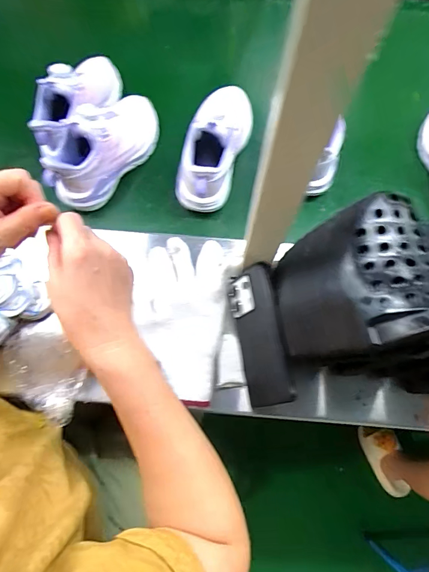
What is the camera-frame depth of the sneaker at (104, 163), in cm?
51.4
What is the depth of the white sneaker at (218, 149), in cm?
51.7
